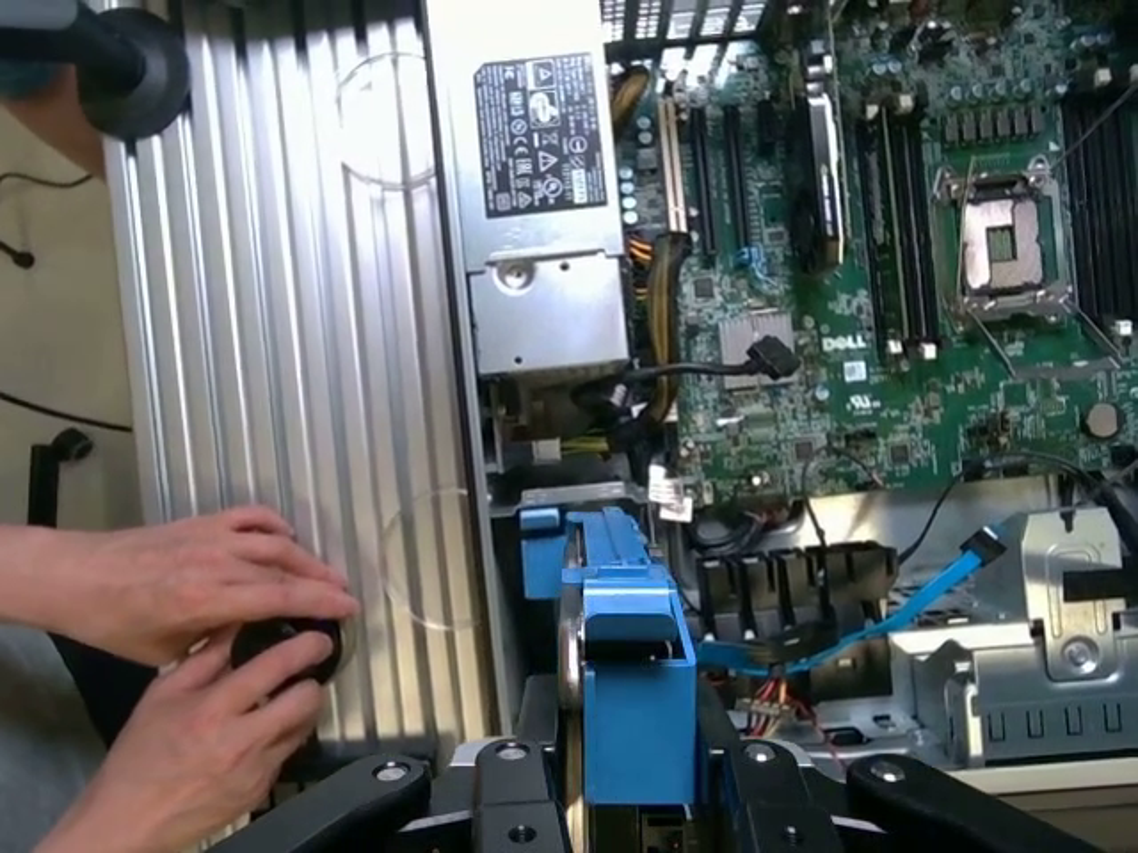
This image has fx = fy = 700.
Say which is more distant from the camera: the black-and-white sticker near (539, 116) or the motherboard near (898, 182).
Looks like the motherboard.

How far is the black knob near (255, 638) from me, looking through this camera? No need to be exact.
Approximately 42 cm.

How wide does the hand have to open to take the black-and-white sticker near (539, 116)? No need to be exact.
My estimate is 5 cm.

